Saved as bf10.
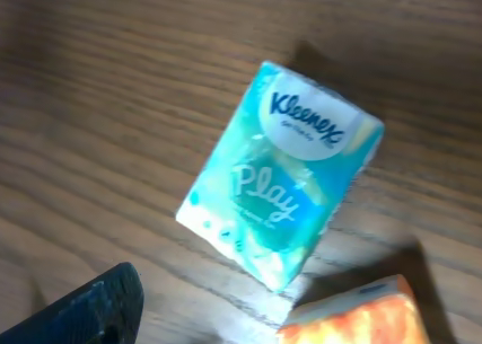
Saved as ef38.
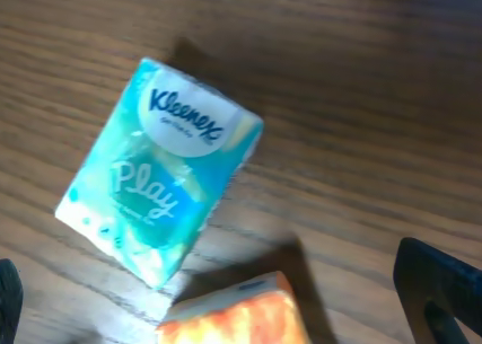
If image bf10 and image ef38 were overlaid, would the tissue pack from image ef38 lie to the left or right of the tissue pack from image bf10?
left
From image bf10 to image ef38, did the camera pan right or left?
right
